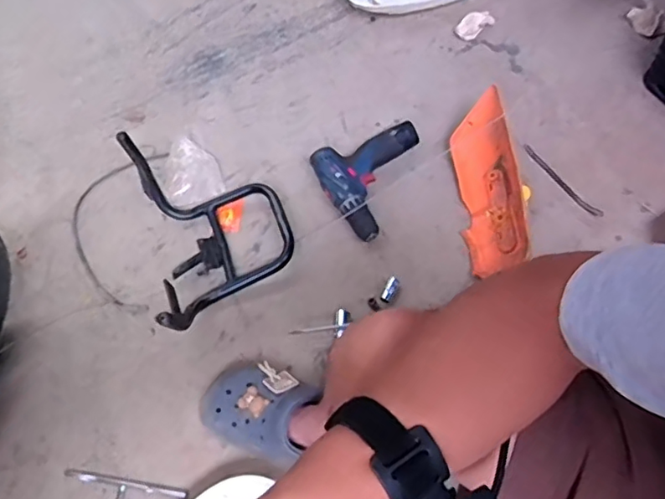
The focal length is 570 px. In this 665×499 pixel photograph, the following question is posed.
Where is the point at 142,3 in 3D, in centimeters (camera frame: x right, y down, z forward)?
(-41.0, -53.1, 122.6)

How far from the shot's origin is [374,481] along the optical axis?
0.29m

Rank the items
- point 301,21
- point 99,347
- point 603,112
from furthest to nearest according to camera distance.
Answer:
point 301,21, point 603,112, point 99,347

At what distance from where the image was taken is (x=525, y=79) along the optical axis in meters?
1.06

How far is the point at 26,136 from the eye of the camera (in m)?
1.08

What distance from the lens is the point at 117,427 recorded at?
2.704 feet

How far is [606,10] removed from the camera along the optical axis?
116.0 centimetres

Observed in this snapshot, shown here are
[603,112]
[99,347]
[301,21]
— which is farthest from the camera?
[301,21]

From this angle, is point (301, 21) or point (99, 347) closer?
point (99, 347)

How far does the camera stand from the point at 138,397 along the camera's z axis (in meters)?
0.84

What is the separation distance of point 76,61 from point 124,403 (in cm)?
73.3

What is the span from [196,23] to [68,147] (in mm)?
373

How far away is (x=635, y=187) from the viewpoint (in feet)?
3.11

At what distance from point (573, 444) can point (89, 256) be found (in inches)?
32.13

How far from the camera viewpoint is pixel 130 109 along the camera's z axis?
1090 millimetres

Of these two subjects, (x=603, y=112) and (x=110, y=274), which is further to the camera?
(x=603, y=112)

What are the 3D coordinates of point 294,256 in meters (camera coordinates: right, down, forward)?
(-0.062, 0.012, 0.920)

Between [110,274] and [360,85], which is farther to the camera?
[360,85]

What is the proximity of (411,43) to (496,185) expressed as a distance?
37.7cm

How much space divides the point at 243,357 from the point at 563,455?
0.56 metres

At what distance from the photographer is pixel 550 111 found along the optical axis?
1.03m

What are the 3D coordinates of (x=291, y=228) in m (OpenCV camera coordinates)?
(-0.068, -0.036, 0.950)

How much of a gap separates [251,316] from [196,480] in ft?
0.81
